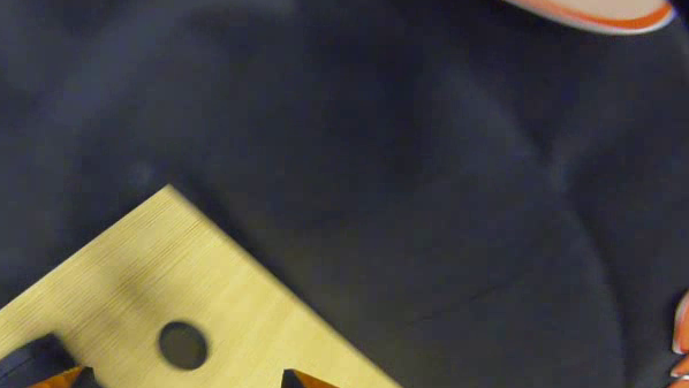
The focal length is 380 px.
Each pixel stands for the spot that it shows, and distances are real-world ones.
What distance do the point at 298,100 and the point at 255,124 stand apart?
5.7 cm

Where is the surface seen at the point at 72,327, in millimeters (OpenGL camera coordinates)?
(-228, -135, -234)

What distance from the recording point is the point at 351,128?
12.97 inches

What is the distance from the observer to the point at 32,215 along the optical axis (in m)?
0.415

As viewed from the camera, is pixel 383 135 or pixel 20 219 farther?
pixel 20 219

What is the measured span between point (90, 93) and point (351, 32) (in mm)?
310

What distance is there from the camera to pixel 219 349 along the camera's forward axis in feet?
1.102

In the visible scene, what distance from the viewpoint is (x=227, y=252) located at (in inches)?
17.23

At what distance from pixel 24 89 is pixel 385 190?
44.6 centimetres

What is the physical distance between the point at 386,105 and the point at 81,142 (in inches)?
14.75

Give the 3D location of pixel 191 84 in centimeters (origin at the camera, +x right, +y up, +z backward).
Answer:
(-14.7, 13.2, -34.3)

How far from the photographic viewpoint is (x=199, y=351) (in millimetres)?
317

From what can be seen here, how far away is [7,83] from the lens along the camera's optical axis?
0.297 metres

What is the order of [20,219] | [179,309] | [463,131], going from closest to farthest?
[463,131]
[179,309]
[20,219]

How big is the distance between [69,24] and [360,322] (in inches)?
21.50

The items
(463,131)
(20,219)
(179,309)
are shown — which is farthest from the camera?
(20,219)

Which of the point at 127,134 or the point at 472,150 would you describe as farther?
the point at 127,134

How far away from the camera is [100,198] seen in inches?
16.98

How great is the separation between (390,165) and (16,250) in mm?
608

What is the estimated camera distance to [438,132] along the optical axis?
0.295 metres

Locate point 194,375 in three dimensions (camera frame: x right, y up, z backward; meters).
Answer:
(-0.131, -0.202, -0.294)

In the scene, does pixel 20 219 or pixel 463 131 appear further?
pixel 20 219

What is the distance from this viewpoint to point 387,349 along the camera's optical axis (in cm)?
46.5
